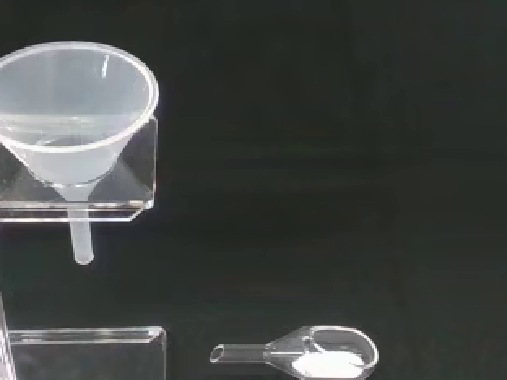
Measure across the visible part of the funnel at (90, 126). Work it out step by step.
Actual size ≈ 7.4 cm
Edges: (29, 171), (153, 80)
Size in pixels = √((153 - 29)² + (171 - 80)²) = 154 px
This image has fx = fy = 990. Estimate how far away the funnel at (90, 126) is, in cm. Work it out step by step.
Distance from the camera = focal length · actual size / size in pixels = 990 · 7.4 / 154 = 47.6 cm
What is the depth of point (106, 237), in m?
0.723
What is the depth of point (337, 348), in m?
0.633
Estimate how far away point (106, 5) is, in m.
0.978
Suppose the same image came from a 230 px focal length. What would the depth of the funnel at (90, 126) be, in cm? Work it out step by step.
Distance from the camera = focal length · actual size / size in pixels = 230 · 7.4 / 154 = 11.1 cm
